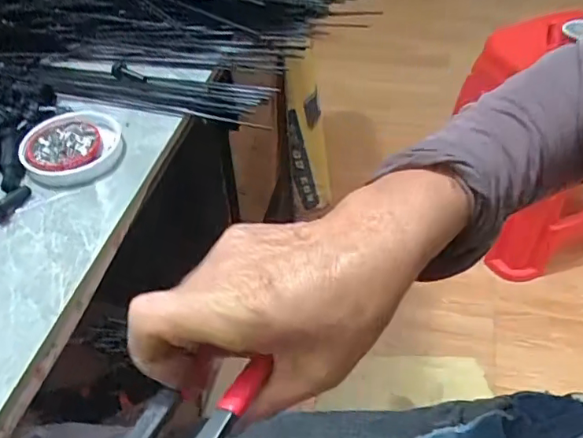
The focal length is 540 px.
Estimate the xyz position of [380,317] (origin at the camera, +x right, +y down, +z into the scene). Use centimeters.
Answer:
(3.9, 4.3, 23.7)

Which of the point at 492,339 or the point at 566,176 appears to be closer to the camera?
the point at 566,176

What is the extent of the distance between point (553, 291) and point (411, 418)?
1.039 m

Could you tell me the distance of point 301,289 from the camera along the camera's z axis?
22.5 cm

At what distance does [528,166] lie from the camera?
0.300 metres

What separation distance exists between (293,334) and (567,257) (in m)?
1.429

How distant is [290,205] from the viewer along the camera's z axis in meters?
1.534

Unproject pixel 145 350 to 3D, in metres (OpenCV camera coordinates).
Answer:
(-0.060, 0.054, 0.218)

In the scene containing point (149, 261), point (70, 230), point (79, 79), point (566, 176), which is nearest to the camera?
point (566, 176)

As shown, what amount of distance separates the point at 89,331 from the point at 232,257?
1.090 metres

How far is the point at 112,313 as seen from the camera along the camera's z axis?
124.1 cm

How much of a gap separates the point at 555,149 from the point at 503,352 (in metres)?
1.045

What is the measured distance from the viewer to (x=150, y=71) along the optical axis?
59.9 cm

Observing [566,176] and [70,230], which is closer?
[566,176]

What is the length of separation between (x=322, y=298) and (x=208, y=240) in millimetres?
857

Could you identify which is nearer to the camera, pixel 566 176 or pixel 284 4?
pixel 566 176

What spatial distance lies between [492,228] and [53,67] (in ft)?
1.755

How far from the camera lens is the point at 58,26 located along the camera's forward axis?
2.023 ft

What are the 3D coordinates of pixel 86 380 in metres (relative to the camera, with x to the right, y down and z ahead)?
(-0.465, 0.364, 1.209)

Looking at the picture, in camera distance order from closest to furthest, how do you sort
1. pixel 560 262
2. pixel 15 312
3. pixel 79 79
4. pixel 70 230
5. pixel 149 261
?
1. pixel 15 312
2. pixel 70 230
3. pixel 79 79
4. pixel 149 261
5. pixel 560 262

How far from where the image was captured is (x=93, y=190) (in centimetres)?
47.1

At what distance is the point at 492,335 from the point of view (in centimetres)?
126.6

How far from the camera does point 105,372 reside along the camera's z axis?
1.221 meters
